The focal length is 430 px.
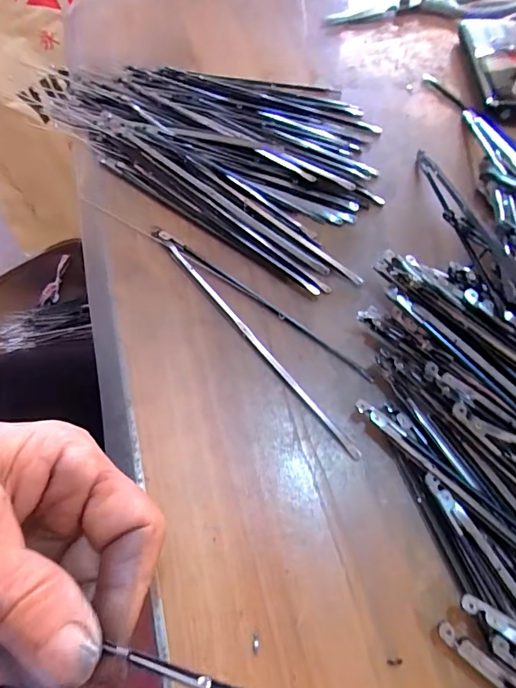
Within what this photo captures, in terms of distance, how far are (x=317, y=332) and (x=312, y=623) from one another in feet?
0.47

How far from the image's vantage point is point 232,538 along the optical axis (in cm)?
20.1

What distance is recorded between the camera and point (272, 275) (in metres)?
0.27

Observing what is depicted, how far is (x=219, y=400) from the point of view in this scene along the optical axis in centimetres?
23.5

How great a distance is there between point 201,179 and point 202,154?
24 millimetres

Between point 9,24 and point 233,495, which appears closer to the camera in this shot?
point 233,495

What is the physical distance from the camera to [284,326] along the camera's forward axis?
0.25 meters

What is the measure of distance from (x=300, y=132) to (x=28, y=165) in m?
0.65

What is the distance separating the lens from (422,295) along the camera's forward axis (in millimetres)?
224

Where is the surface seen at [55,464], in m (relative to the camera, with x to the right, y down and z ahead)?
(-0.068, 0.041, 0.145)

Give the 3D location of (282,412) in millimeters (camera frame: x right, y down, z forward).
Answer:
(13, 36, 228)

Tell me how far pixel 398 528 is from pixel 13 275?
1000 millimetres

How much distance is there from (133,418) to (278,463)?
8.0 centimetres

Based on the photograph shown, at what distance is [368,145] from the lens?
32.9 centimetres

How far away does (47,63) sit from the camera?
619 mm

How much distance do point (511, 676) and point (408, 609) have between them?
4.1 centimetres

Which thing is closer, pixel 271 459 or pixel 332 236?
pixel 271 459

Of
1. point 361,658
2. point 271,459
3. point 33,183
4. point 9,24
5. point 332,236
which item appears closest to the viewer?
point 361,658

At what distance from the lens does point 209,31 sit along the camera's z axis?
0.44 m

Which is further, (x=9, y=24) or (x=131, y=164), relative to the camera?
(x=9, y=24)

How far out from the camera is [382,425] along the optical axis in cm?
21.4

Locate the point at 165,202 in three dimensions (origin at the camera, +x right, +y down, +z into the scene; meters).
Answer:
(-0.064, -0.098, 0.298)

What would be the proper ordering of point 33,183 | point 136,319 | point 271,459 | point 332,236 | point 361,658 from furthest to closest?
point 33,183 > point 332,236 > point 136,319 > point 271,459 > point 361,658
